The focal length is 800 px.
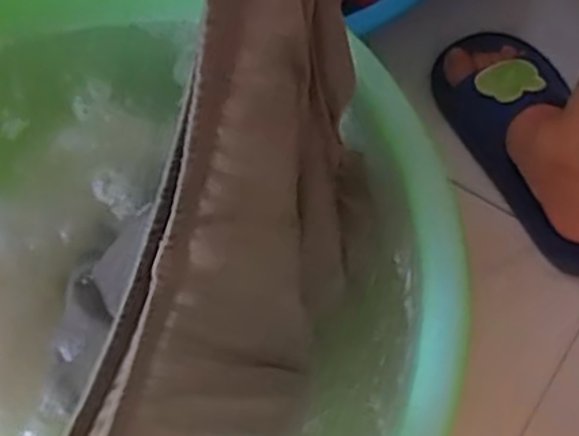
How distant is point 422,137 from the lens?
0.496m

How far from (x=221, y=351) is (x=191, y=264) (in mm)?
74

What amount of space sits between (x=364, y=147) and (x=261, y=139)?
0.120m

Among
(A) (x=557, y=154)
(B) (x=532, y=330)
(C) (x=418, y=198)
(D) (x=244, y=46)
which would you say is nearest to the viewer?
(D) (x=244, y=46)

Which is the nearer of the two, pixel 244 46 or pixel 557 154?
pixel 244 46

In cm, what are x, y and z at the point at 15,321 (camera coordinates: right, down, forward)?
(-17.9, 6.8, 57.1)

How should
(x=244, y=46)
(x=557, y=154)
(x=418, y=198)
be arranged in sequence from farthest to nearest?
(x=557, y=154) → (x=418, y=198) → (x=244, y=46)

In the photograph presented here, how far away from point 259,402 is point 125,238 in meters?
0.173

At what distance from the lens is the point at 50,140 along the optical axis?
60.1 centimetres

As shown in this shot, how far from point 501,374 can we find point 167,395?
333 mm

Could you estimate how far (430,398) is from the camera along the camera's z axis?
474mm

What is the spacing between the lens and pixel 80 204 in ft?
1.955

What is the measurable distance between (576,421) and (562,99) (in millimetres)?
269

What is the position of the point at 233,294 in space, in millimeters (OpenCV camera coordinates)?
(-30, 42, 460)

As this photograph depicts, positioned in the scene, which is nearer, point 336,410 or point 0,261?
point 336,410

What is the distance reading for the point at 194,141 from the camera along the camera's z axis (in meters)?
0.385

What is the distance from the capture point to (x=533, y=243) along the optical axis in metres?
0.666

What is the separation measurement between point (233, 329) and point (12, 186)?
8.48 inches

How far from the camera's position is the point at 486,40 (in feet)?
2.314

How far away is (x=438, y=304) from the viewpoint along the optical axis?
48.1cm

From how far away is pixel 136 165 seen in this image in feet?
1.948

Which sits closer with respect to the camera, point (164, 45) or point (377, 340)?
point (377, 340)

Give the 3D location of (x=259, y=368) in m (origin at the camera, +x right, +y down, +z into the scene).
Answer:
(-0.016, 0.092, 0.500)
